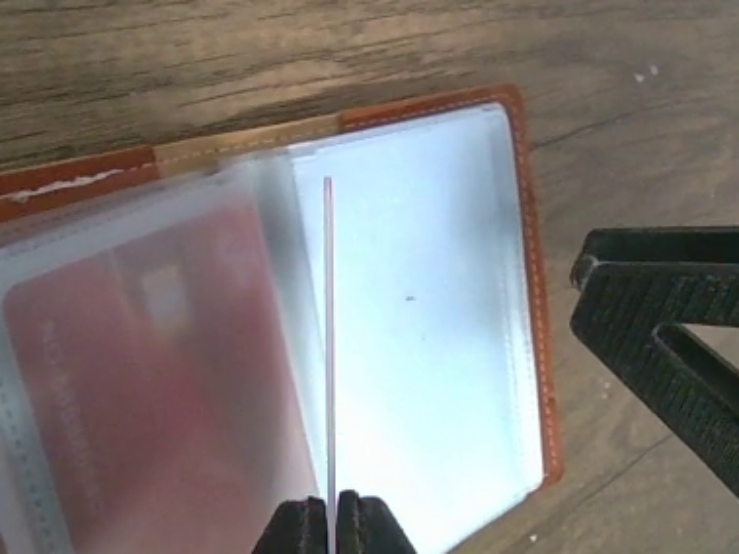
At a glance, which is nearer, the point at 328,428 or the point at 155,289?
the point at 155,289

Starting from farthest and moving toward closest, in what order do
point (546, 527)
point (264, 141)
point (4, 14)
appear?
point (546, 527), point (264, 141), point (4, 14)

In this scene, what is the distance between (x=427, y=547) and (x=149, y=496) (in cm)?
7.9

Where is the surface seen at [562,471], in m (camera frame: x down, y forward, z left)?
(0.054, 0.215, -0.053)

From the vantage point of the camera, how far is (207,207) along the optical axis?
4.87 inches

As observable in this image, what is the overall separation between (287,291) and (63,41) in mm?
56

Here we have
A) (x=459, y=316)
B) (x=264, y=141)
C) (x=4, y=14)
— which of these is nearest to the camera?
(x=4, y=14)

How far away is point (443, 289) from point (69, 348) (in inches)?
3.36

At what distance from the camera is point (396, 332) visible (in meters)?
0.16

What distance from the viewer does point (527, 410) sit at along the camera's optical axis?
0.617ft

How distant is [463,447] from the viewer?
17.4cm

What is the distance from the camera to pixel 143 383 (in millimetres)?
111

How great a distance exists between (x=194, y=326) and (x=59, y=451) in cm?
2.8

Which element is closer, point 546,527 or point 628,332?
point 628,332

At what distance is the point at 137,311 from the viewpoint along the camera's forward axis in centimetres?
11.0

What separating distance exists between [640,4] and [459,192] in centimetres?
10.0

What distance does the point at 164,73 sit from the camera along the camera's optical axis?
13.1cm

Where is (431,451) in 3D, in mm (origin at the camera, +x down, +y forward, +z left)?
(38, 167, -13)

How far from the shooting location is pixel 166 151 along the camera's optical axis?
0.13 m

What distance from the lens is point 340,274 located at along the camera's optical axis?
147 mm

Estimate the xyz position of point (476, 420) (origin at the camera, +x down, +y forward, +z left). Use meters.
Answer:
(0.032, 0.176, -0.024)

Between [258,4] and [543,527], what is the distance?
15.5 centimetres

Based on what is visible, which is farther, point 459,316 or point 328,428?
point 459,316
